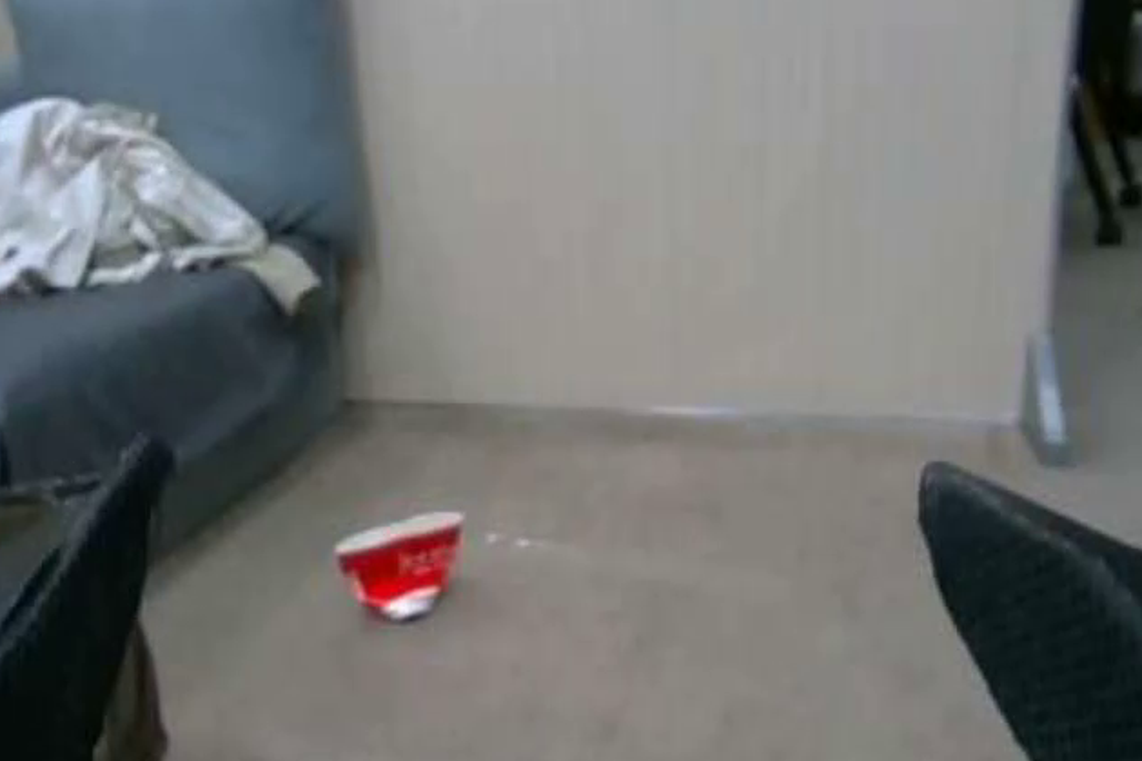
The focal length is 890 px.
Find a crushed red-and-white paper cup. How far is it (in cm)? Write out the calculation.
Pixel: (396, 565)
Endpoints: (351, 585), (456, 556)
Apparent span = √((456 - 351)² + (585 - 556)²) = 109 px
Actual span ≈ 13.3 cm
Distance = focal length × actual span / apparent span = 890 × 13.3 / 109 = 108.6 cm
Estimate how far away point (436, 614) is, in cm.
108.3
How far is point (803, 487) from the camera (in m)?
1.24
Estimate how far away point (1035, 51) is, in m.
1.20
